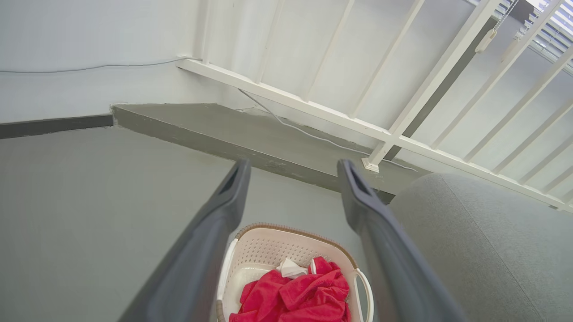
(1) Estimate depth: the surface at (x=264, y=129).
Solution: Depth: 932 millimetres.
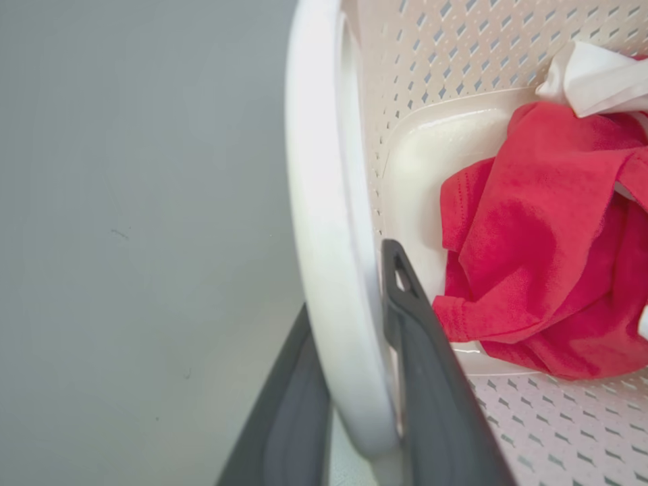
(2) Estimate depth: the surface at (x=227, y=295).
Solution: Depth: 218 millimetres.
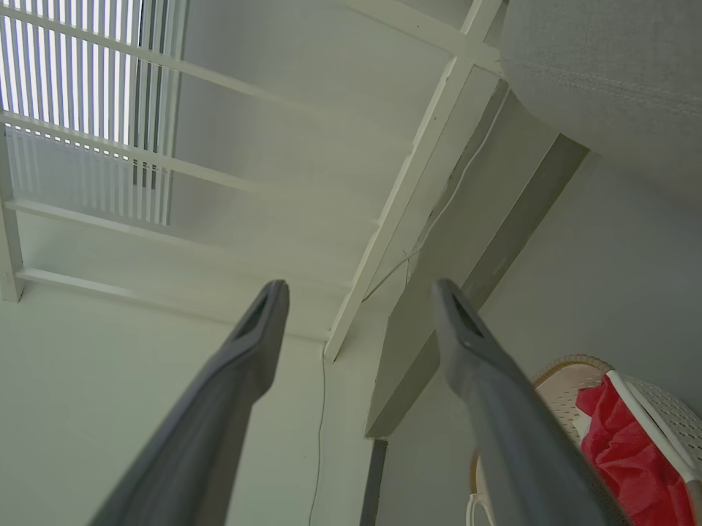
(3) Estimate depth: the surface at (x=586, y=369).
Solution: Depth: 402 millimetres.
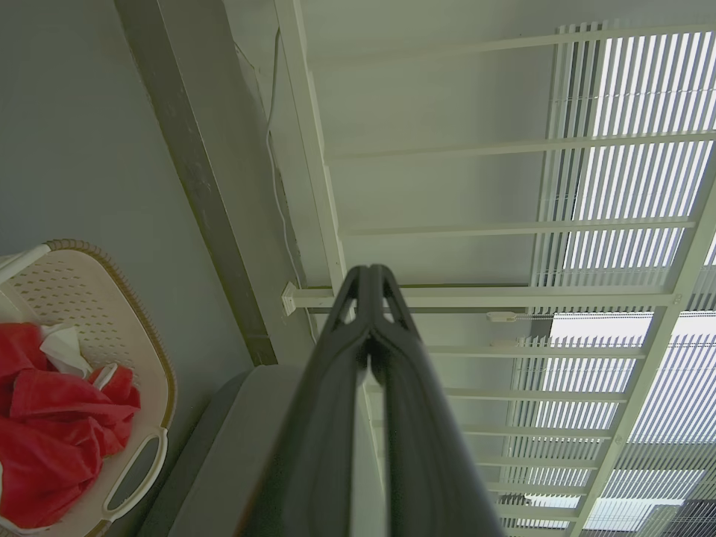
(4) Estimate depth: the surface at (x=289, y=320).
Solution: Depth: 1069 millimetres.
